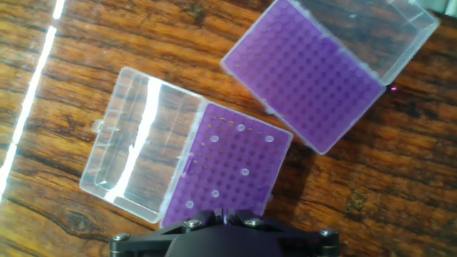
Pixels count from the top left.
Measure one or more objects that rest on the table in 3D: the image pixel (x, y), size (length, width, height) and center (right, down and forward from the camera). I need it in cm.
purple pipette tip box: [163, 151]; [17.8, 13.3, 4.5]; [-5.0, 3.2, 30.8] cm

